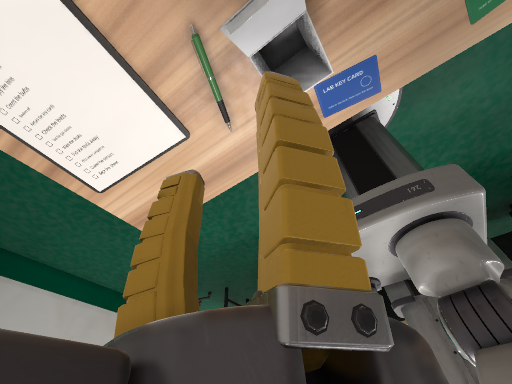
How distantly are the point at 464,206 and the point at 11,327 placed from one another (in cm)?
285.3

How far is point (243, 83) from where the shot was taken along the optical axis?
1.061ft

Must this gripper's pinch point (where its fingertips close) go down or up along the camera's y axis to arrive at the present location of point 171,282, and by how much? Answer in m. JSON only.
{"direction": "down", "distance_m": 0.049}

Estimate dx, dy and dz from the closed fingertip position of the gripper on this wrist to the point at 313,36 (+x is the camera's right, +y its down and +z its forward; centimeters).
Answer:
(5.3, -12.3, 6.7)

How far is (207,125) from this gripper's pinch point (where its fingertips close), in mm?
250

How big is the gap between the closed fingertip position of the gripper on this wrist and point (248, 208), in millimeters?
1655

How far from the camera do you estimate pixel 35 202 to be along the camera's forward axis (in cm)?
165.0

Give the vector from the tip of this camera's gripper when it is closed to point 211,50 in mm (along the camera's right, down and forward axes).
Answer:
(-53, -163, 155)

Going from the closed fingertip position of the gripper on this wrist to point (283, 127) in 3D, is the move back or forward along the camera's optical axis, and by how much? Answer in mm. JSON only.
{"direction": "back", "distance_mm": 76}

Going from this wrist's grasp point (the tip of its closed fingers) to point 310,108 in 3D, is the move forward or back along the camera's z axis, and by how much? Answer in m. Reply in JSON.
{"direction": "back", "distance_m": 0.060}

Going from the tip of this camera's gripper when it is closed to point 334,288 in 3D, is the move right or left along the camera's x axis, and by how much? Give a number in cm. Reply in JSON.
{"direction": "right", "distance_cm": 1.6}

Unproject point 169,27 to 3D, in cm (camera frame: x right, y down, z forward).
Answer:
(-10.2, -19.4, 27.7)

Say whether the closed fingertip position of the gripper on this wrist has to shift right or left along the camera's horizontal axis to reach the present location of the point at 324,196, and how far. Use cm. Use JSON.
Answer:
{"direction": "right", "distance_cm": 1.7}

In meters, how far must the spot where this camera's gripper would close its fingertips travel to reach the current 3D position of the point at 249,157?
0.269

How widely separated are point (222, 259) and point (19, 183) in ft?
5.175

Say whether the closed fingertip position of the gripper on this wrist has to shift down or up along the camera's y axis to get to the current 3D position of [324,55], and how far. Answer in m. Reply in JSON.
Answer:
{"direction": "up", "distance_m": 0.105}

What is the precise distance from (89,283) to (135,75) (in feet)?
9.207

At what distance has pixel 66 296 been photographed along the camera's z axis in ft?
7.184

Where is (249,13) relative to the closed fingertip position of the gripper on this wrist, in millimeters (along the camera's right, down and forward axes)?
(-2, -95, 3)

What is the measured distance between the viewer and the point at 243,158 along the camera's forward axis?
407mm
